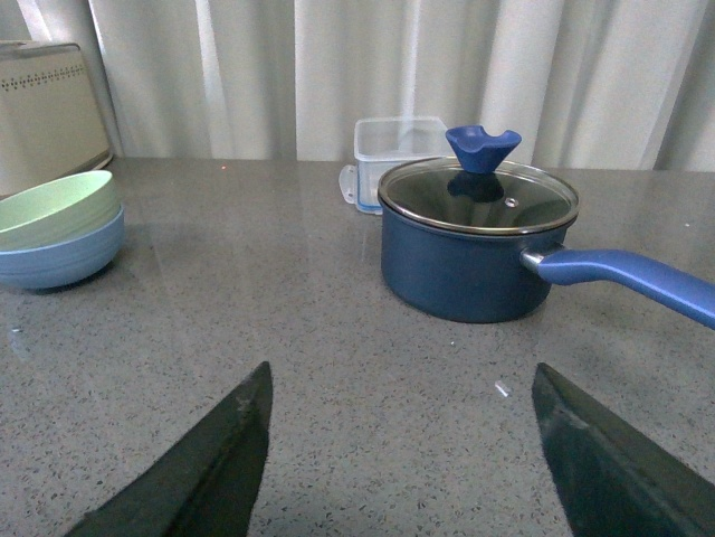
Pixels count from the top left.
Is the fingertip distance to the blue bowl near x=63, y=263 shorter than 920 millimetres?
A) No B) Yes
B
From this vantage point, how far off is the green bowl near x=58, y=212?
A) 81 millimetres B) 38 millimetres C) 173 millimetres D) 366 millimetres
D
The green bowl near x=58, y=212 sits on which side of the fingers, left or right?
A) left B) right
A
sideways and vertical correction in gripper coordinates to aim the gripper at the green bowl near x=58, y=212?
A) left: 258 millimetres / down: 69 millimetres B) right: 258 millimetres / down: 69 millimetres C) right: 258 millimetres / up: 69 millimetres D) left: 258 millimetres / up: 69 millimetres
A
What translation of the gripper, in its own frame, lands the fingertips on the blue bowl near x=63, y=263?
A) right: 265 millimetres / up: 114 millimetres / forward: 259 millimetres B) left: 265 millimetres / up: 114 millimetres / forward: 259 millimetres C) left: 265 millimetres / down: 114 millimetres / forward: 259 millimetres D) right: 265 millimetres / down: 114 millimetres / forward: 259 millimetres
C
